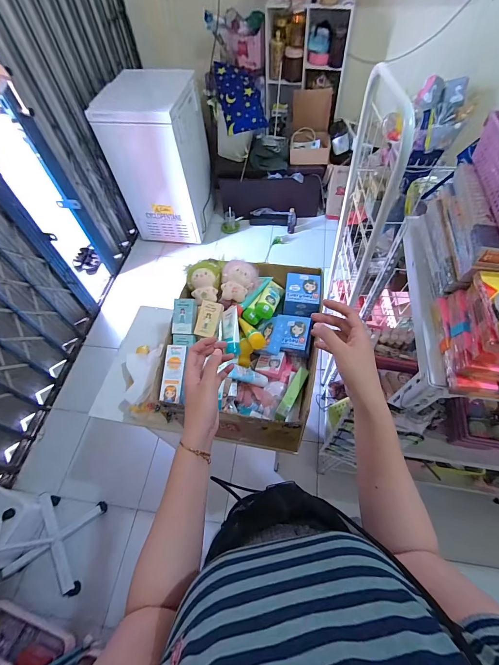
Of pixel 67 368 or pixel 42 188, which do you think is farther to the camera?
pixel 42 188

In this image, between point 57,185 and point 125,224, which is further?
point 125,224

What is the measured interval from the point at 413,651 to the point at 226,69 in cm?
235.4

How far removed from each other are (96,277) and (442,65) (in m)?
2.536

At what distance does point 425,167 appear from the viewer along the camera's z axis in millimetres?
645

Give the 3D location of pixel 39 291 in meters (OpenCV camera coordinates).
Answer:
(-1.036, -0.200, 1.515)

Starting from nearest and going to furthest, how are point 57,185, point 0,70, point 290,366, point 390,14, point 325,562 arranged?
point 325,562
point 290,366
point 0,70
point 57,185
point 390,14

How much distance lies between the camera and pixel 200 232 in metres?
2.103

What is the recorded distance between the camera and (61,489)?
1335 mm

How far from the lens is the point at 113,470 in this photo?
1.522m

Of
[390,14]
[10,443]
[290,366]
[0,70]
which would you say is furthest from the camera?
[390,14]

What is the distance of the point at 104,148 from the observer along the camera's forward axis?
170.4 centimetres

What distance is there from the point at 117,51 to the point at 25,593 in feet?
9.275

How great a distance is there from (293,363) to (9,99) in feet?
5.047

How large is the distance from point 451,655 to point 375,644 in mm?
46

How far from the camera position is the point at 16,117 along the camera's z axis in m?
1.298

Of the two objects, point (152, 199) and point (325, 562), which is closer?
point (325, 562)

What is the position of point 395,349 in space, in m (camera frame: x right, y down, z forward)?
(0.456, 0.054, 0.917)

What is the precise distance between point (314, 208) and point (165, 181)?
3.398ft

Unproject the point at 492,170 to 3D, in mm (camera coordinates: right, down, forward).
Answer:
(364, -241, 446)

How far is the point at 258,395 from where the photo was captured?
2.281 feet

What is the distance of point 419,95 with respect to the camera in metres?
1.764

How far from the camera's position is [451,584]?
285mm
